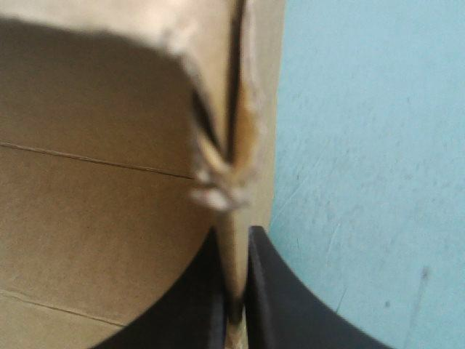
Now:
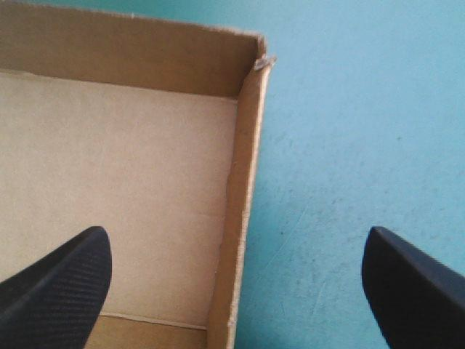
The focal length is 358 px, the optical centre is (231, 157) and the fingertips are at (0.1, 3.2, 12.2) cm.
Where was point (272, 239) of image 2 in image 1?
[288, 182]
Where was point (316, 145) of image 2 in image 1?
[331, 102]
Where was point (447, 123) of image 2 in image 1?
[452, 88]
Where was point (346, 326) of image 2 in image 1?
[362, 263]
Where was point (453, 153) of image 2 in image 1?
[458, 112]
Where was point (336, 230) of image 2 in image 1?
[350, 176]
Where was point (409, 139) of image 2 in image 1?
[418, 100]
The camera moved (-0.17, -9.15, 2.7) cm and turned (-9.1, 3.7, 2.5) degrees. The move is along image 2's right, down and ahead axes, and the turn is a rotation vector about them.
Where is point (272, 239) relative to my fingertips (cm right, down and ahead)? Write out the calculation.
Same point in image 1: (288, 182)
Lens distortion: small
Corrected for the turn = (288, 182) rotated by (9.1, -3.7, -2.5) degrees = (264, 123)
Disparity in y = 123 − 239 = -116 px
Pixels from centre = 123 − 157 = -34 px
Depth = (focal length × move down − pixels from centre × move ahead) ÷ disparity = (358 × (-9.15) − (-34) × 2.7) ÷ (-116) = (-3275.7 − (-91.8)) ÷ (-116) = -3183.9 ÷ (-116) = 27.4 cm
Right of the camera = (x − centre x) × depth ÷ focal length = (272 − 231) × 27.4 ÷ 358 = 3.1 cm
Down from the camera = (y − centre y) × depth ÷ focal length = (239 − 157) × 27.4 ÷ 358 = 6.3 cm
Offset = (right, down, depth) − fingertips = (3.1, 6.3, 27.4) − (0.1, 3.2, 12.2) = (3.0, 3.1, 15.2) cm
Between the fingers? no
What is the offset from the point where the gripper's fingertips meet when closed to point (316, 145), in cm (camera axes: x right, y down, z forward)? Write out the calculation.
Same point in image 1: (331, 102)
Lens distortion: small
Corrected for the turn = (331, 102) rotated by (9.1, -3.7, -2.5) degrees = (306, 39)
Disparity in y = 39 − 145 = -106 px
Pixels from centre = 39 − 157 = -118 px
Depth = (focal length × move down − pixels from centre × move ahead) ÷ disparity = (358 × (-9.15) − (-118) × 2.7) ÷ (-106) = (-3275.7 − (-318.6)) ÷ (-106) = -2957.1 ÷ (-106) = 27.9 cm
Right of the camera = (x − centre x) × depth ÷ focal length = (316 − 231) × 27.9 ÷ 358 = 6.6 cm
Down from the camera = (y − centre y) × depth ÷ focal length = (145 − 157) × 27.9 ÷ 358 = -0.9 cm
Offset = (right, down, depth) − fingertips = (6.6, -0.9, 27.9) − (0.1, 3.2, 12.2) = (6.5, -4.1, 15.7) cm
Between the fingers? no
